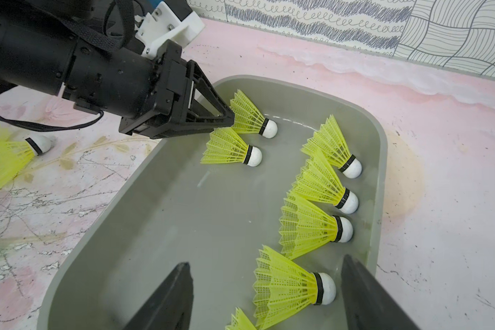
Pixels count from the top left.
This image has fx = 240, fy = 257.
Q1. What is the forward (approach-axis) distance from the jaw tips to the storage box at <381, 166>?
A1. That'd be 6.4 in.

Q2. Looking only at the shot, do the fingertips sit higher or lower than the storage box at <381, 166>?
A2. The fingertips are lower in the shot.

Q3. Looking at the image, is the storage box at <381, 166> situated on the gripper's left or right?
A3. Right, no doubt.

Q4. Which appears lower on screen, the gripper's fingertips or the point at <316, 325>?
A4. The point at <316, 325> is lower in the image.

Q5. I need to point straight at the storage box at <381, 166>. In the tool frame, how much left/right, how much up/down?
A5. Shift 5.1 in to the right and 2.2 in down.

